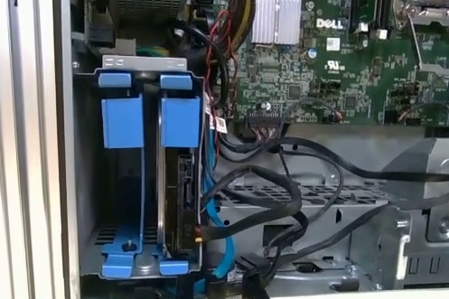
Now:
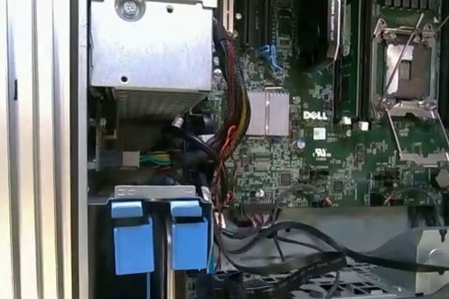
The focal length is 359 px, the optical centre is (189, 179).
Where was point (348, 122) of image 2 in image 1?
[365, 29]
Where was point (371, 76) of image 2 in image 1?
out of view
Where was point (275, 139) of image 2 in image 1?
[285, 48]
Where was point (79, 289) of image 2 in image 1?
[67, 156]
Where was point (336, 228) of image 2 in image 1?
[346, 148]
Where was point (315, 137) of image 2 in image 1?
[328, 48]
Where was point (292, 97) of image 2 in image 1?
[305, 2]
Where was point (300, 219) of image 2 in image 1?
[308, 137]
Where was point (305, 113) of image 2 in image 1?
[319, 21]
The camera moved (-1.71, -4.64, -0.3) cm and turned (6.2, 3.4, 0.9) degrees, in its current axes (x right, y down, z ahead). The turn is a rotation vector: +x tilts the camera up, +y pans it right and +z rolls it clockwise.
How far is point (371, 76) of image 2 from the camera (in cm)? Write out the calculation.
Same point in image 1: out of view, so can't triangulate
Depth by eye ≈ 36.3 cm
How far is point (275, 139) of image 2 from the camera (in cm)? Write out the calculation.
Same point in image 1: (285, 48)
Lens distortion: small
Corrected for the turn = (285, 48) rotated by (-6.2, -3.4, -0.9) degrees = (258, 91)
Parallax in y = 91 - 139 = -48 px
Pixels from centre = 91 - 179 = -88 px
Depth = (focal length × move down - pixels from centre × move ahead) / parallax = (359 × (-4.64) - (-88) × (-0.3)) / (-48) = (-1665.76 - 26.4) / (-48) = -1692.16 / (-48) = 35.3 cm
